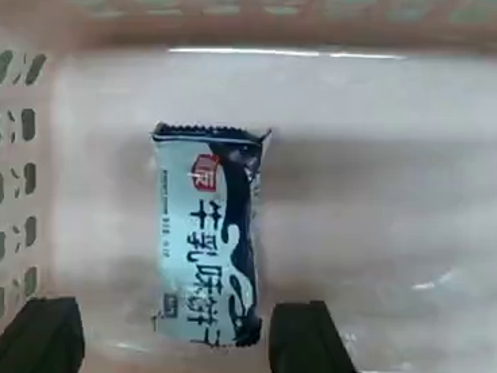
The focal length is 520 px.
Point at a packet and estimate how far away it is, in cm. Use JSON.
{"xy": [208, 166], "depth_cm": 20.5}
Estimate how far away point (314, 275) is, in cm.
22.7
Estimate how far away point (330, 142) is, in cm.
21.9
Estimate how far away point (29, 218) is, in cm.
21.4
